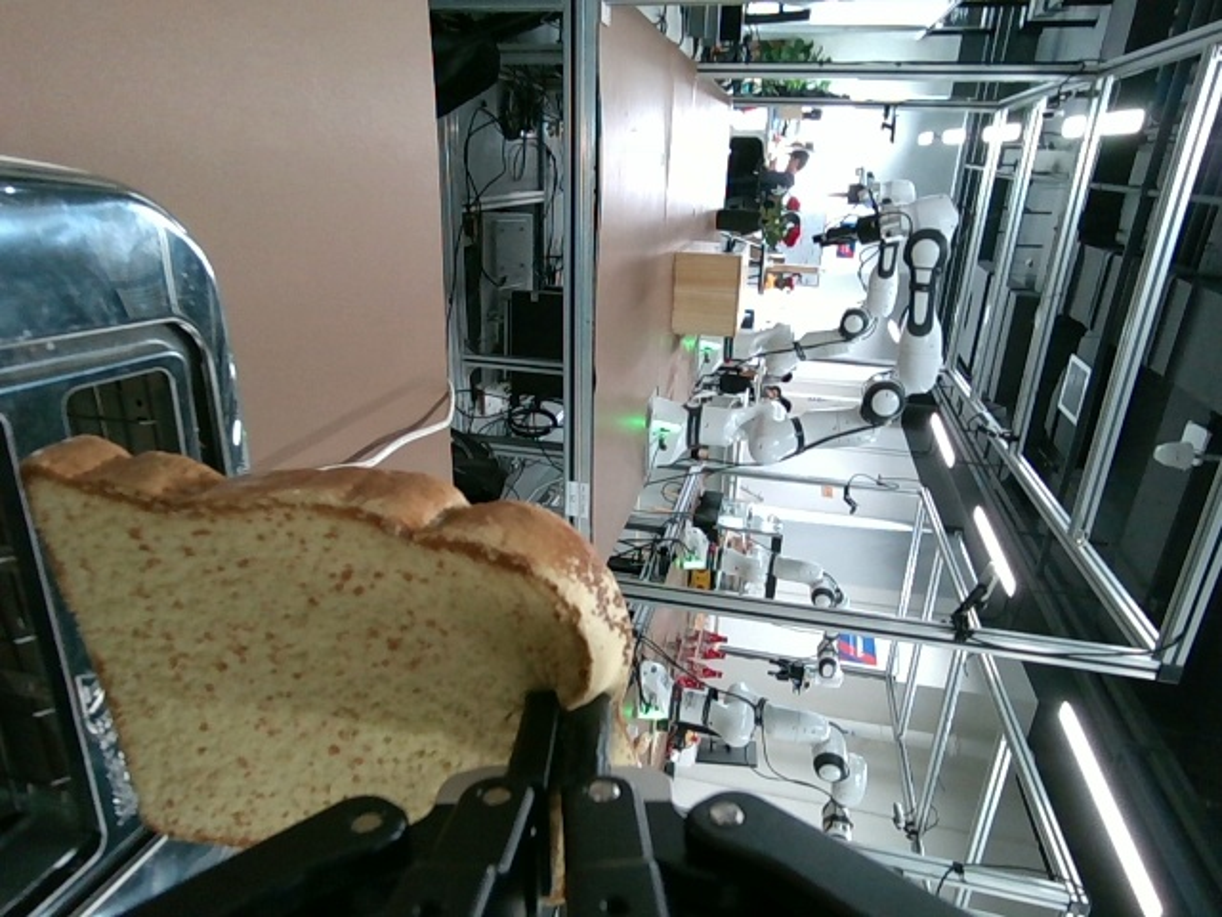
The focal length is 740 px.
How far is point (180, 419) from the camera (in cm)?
23.5
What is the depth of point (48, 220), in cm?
18.5
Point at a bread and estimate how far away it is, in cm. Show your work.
Position in the image: (308, 660)
Opposite edges: (81, 632), (622, 692)
Size in pixels = √((622 − 81)² + (692 − 632)²) = 544 px
True size ≈ 12.2 cm
Depth = focal length × true size ÷ size in pixels = 740 × 12.2 ÷ 544 = 16.6 cm
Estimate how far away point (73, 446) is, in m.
0.164
